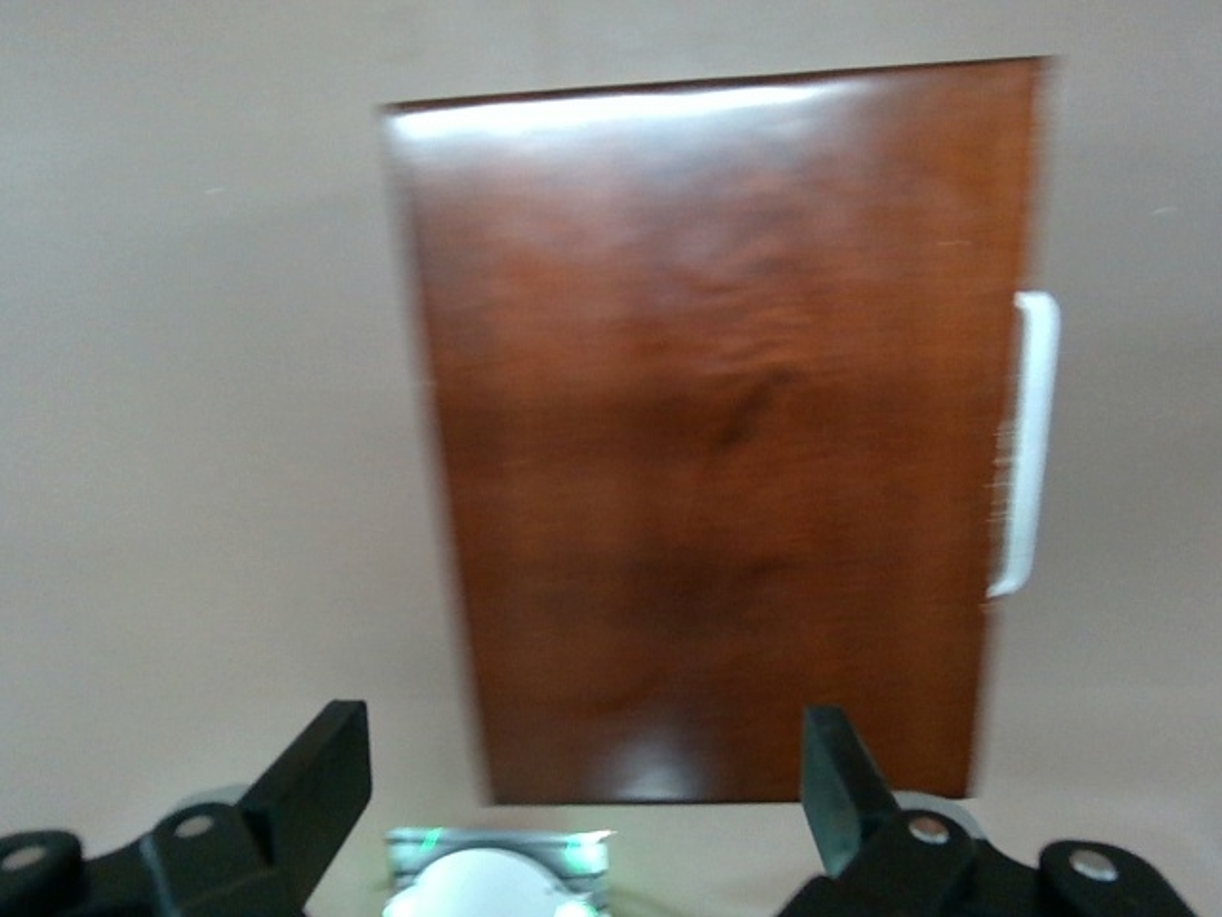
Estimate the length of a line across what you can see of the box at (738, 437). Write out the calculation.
Real span ≈ 34.4 cm
Edges: (713, 81), (765, 802)
Apparent span = √((765 - 713)² + (802 - 81)²) = 723 px
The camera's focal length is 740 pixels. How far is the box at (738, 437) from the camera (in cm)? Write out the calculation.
Depth = focal length · real span / apparent span = 740 · 34.4 / 723 = 35.2 cm
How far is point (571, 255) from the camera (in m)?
0.306
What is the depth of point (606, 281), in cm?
30.9
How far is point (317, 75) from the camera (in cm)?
48.3
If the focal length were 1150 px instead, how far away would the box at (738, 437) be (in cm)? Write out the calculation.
Depth = focal length · real span / apparent span = 1150 · 34.4 / 723 = 54.7 cm
